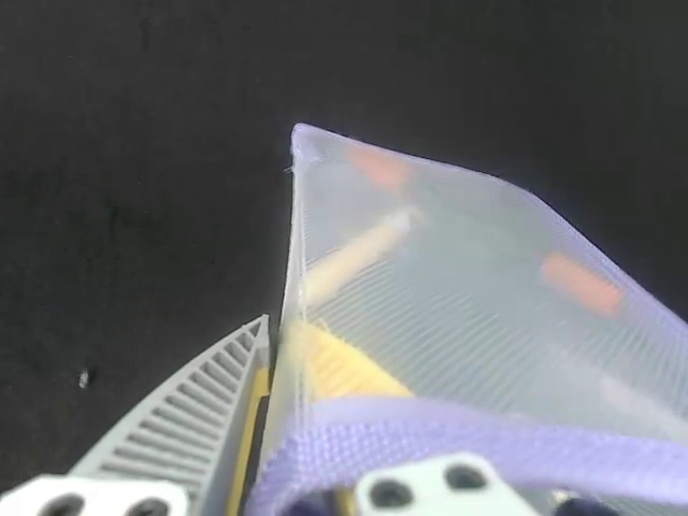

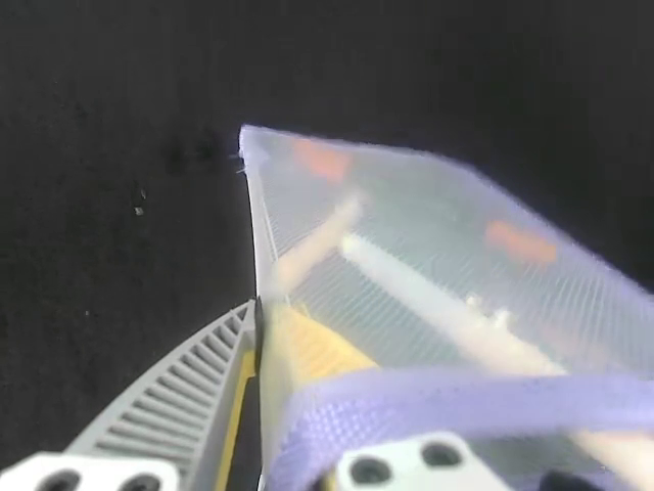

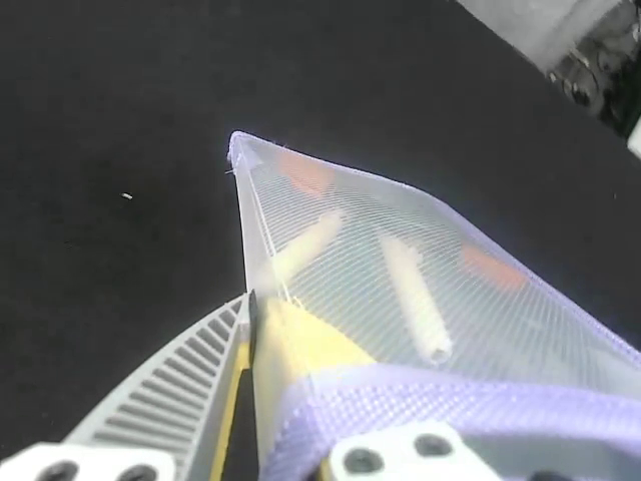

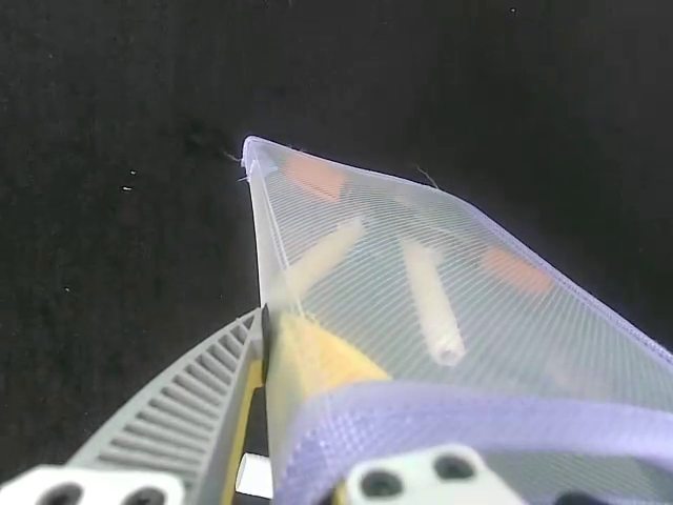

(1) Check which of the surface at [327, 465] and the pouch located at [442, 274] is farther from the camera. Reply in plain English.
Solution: The pouch located at [442, 274] lies farther out.
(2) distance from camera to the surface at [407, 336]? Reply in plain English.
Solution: Looks like 6.7 inches.
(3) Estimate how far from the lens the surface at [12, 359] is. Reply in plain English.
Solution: 10.6 inches from the camera.
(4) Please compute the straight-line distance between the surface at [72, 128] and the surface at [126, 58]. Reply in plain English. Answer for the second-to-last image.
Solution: Approximately 2.5 inches.
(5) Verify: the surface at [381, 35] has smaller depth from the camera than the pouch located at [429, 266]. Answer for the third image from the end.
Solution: nope
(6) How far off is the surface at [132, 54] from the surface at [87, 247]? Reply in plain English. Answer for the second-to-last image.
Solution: Close to 5.6 inches.
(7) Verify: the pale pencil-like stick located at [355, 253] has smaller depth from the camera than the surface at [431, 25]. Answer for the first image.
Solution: yep
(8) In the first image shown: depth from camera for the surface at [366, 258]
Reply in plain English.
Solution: That's 8.5 inches.
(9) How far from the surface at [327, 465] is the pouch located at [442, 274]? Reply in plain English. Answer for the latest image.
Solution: approx 5.5 inches
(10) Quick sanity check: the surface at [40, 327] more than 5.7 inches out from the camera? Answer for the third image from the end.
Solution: yep
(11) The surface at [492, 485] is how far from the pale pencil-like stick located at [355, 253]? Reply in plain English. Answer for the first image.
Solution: Somewhere around 5.8 inches.
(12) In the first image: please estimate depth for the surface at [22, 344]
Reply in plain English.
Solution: Roughly 10.4 inches from the viewpoint.
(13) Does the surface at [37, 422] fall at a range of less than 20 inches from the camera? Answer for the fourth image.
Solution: yep
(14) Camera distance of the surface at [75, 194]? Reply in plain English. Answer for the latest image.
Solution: 11.1 inches from the camera.
